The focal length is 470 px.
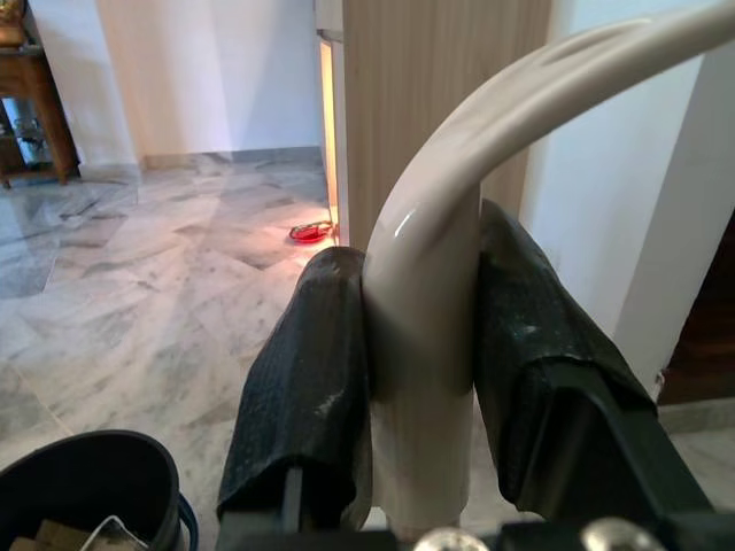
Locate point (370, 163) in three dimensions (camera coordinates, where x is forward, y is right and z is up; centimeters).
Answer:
(107.4, 0.0, 24.6)

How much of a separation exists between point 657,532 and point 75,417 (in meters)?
1.257

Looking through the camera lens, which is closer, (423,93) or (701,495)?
(701,495)

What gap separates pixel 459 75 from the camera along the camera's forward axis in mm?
1009

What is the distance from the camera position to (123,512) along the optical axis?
708 millimetres

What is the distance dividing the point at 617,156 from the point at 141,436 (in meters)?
0.924

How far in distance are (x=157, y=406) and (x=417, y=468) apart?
1.150 meters

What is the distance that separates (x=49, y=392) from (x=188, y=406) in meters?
0.365

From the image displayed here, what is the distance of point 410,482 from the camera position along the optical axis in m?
0.092

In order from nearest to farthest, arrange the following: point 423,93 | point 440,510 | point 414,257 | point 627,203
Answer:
point 414,257 → point 440,510 → point 627,203 → point 423,93

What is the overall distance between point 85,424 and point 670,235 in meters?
1.253

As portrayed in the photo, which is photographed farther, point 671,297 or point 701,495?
point 671,297

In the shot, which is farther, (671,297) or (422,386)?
(671,297)

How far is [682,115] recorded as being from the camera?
72.3 centimetres

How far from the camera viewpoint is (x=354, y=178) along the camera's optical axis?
1.088 metres

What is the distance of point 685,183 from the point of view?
76.5 centimetres

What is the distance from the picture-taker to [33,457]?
2.092 feet

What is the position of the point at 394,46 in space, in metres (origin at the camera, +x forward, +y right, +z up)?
(0.967, 0.050, 0.467)

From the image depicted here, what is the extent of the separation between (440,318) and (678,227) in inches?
35.10

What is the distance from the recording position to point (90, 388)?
3.737 ft

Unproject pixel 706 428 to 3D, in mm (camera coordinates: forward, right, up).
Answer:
(1021, 740, -352)

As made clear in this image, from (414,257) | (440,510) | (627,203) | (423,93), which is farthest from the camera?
(423,93)

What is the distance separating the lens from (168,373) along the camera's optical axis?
1180 mm
